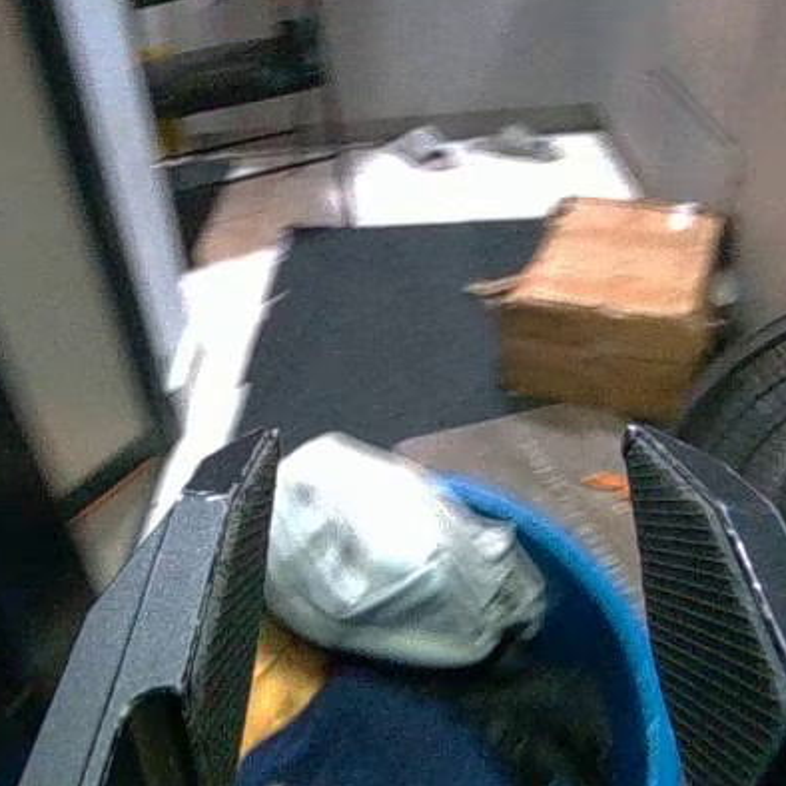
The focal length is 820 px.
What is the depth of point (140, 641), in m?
0.072
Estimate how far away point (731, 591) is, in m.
0.078
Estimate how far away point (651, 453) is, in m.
0.101
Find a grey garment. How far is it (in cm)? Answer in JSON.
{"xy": [392, 559], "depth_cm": 47.4}
